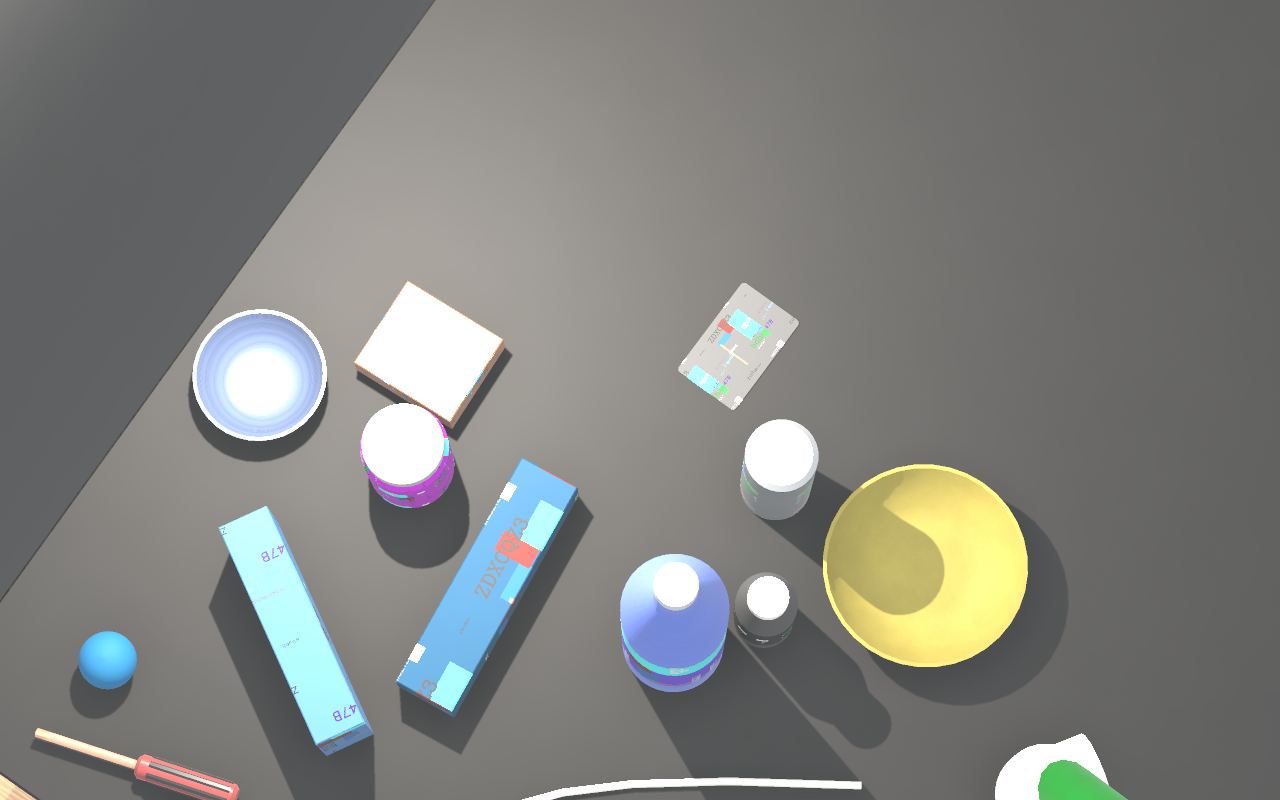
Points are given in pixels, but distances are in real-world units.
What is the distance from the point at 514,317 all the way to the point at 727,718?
0.346 metres

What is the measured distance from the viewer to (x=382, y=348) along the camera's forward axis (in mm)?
2542

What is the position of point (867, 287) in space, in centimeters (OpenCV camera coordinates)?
(17.4, -8.6, 258.1)

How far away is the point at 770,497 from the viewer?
2.447 meters

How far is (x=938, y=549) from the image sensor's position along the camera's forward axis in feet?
8.324

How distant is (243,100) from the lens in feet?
9.471

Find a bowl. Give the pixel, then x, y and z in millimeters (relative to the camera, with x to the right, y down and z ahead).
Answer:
[925,565], at (214, 124, 2535)

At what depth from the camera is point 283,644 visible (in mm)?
2443

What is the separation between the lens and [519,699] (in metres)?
2.520

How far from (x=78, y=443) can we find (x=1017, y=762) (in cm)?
105.3

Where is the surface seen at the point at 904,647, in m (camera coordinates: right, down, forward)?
(0.196, 0.184, 2.508)

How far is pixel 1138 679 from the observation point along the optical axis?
2522 mm

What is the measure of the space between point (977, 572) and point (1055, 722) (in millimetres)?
125

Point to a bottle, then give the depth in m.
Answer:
[765,609], 2.420 m

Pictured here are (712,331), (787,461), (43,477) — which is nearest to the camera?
(787,461)

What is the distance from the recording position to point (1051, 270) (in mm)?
2583

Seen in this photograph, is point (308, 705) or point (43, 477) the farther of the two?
point (43, 477)

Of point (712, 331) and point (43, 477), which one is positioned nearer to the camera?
point (712, 331)

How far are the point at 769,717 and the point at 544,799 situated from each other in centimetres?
17.8
